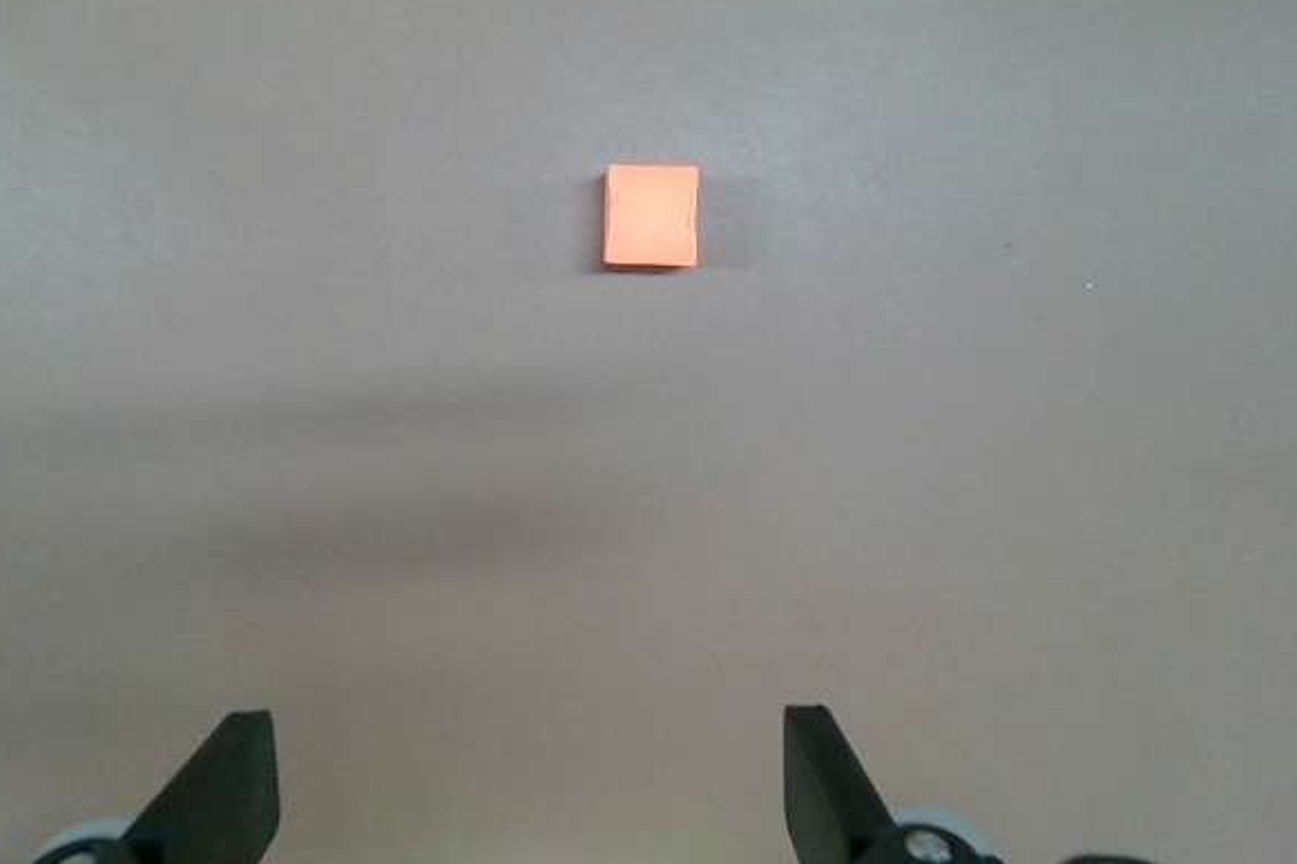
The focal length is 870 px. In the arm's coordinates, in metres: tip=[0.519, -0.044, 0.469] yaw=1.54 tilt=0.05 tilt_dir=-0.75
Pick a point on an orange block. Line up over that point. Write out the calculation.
Orange block: at (650, 206)
Spot straight below the gripper: (590, 386)
Offset right in the image ≈ 0.042 m
Offset up in the image ≈ 0.123 m
Image right, in the arm's axes = (cos(yaw), sin(yaw)) = (cos(1.54), sin(1.54)) = (0.031, 1.000)
Image up, in the arm's axes = (-sin(yaw), cos(yaw)) = (-1.000, 0.031)
Move = offset right * image right + offset up * image up = 0.042 * (0.031, 1.000) + 0.123 * (-1.000, 0.031) = (-0.122, 0.046) m
Goal = tip + move = (0.519, -0.044) + (-0.122, 0.046) = (0.397, 0.002) m
Length of the move = sqrt((-0.122)^2 + 0.046^2) = 0.130 m
Lined up to begin with (within 0.02 m)? 0.130 >= 0.02, so no
